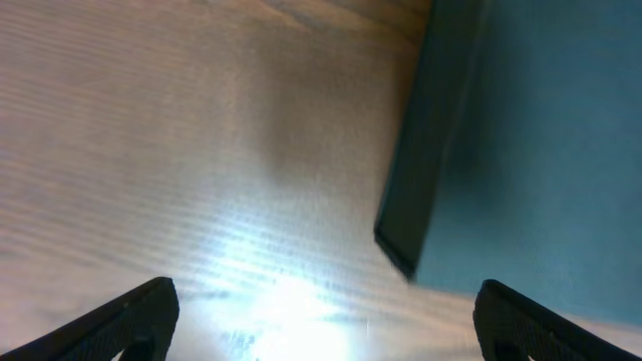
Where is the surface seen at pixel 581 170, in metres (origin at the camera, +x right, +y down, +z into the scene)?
(0.110, -0.004, 0.137)

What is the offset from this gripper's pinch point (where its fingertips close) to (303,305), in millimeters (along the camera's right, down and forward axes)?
(-13, 52, 129)

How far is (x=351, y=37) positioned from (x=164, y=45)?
0.117 meters

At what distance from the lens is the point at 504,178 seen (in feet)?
0.443

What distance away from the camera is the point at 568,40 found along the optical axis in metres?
0.129

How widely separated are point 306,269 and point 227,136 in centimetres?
10.2

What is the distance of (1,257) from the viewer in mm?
206

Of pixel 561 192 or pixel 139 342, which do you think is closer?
pixel 139 342

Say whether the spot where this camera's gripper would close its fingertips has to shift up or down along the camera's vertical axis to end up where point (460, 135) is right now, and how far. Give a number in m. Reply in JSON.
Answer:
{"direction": "up", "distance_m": 0.052}

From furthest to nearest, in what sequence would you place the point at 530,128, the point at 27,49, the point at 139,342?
the point at 27,49
the point at 530,128
the point at 139,342

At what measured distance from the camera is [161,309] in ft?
0.288

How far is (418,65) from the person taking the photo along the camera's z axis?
208 millimetres

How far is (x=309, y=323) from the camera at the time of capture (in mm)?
226

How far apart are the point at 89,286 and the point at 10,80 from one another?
136 millimetres

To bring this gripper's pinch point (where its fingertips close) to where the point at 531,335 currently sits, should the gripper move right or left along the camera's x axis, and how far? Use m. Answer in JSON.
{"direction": "right", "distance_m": 0.046}

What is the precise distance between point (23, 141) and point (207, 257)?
133 millimetres

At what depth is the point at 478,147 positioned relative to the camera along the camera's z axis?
13.3 centimetres

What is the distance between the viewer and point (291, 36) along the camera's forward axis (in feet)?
0.670

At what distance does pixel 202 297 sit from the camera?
218 millimetres

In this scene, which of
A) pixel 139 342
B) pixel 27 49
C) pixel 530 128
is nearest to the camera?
pixel 139 342

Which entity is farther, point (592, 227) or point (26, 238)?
point (26, 238)

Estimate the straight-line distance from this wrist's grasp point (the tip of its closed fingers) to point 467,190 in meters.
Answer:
0.079

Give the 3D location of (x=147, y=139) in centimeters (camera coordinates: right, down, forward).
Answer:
(-11.1, -2.6, 20.4)

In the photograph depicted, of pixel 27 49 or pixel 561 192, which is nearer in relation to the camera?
pixel 561 192

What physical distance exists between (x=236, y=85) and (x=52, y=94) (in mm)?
112

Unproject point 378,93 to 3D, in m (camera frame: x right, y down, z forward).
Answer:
(0.036, -0.057, 0.212)

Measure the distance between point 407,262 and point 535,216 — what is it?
5.8 centimetres
